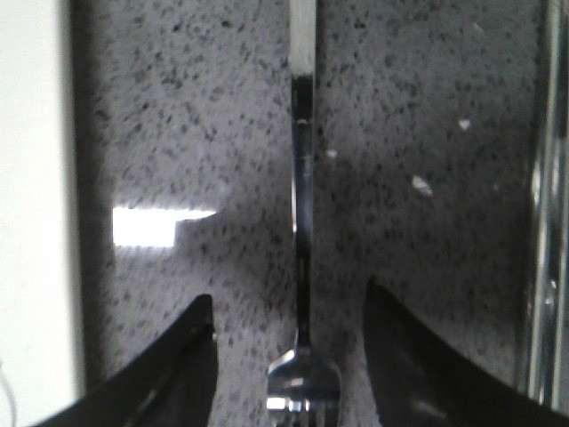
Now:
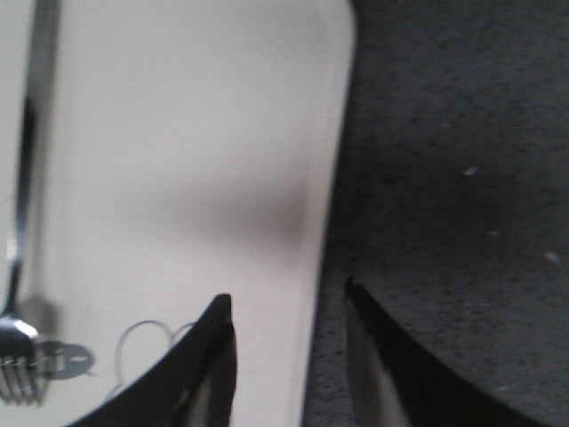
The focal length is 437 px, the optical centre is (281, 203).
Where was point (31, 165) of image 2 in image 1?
out of view
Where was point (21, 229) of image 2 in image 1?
out of view
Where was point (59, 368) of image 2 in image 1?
out of view
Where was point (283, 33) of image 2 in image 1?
out of view
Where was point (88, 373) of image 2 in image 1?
out of view
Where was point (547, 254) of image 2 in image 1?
[406, 182]
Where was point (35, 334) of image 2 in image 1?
out of view
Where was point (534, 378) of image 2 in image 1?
hidden
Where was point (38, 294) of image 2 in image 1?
out of view
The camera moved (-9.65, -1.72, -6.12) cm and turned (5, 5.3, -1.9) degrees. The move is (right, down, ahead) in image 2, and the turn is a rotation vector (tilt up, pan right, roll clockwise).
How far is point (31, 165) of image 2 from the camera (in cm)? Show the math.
Match in image 1: out of view, so can't triangulate
Depth ≈ 19.3 cm
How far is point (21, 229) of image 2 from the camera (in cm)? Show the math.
Match in image 1: out of view, so can't triangulate
Depth ≈ 19.6 cm
